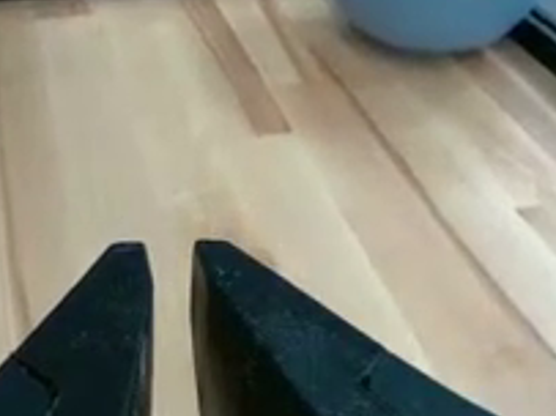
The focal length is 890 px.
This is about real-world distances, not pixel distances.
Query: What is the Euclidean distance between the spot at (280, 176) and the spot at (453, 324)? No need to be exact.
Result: 5 inches
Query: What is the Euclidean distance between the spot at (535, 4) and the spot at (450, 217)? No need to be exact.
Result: 7 inches
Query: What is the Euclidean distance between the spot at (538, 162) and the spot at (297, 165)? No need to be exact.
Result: 5 inches
